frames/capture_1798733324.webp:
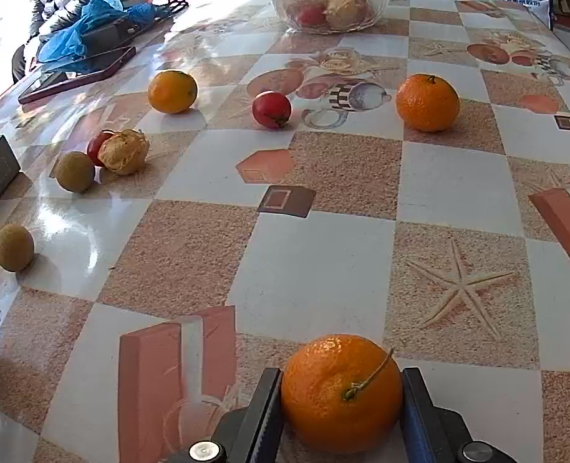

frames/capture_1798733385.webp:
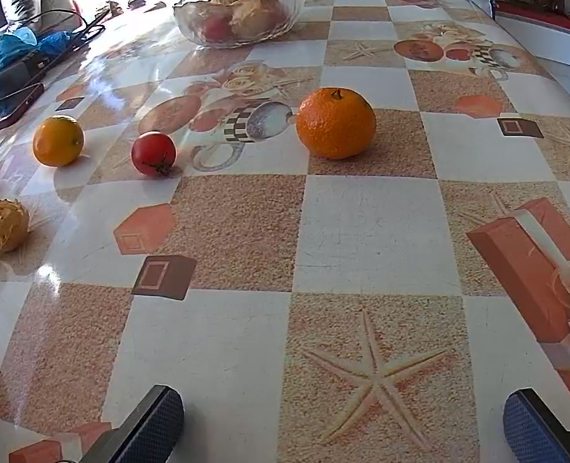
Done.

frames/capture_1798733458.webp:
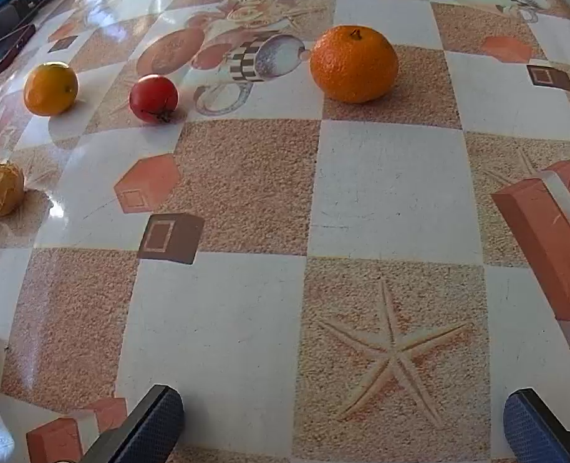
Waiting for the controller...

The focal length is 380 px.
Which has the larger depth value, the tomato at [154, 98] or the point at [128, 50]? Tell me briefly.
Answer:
The point at [128, 50], I'd say.
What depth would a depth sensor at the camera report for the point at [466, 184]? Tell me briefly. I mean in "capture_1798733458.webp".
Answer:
137 millimetres or so.
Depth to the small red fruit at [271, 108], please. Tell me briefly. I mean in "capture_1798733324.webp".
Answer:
221 millimetres from the camera.
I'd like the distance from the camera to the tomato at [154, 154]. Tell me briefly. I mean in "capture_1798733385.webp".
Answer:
Roughly 182 millimetres.
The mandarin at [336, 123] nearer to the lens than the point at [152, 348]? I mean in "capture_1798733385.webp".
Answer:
nope
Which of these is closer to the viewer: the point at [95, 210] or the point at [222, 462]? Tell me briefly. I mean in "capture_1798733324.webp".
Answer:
The point at [222, 462], by the look of it.
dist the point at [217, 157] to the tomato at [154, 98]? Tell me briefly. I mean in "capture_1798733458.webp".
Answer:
45 millimetres or so.
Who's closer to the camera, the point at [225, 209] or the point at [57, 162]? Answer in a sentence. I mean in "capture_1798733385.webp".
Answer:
The nearer one is the point at [225, 209].
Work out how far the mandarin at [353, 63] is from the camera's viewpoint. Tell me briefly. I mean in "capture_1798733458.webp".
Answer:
Looks like 145 millimetres.
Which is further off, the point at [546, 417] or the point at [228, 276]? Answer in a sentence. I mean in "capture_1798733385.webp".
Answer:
That's the point at [228, 276].
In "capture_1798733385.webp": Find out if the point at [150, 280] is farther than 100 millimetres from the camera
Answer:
yep
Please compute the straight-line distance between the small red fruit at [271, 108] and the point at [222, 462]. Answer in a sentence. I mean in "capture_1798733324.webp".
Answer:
It comes to 194 millimetres.
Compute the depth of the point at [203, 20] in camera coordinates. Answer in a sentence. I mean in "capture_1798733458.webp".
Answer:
It's about 227 millimetres away.
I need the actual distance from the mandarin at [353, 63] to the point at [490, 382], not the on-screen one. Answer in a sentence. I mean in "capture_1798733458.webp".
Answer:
They're about 129 millimetres apart.
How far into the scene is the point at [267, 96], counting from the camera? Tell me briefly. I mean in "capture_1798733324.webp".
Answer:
Somewhere near 223 millimetres.
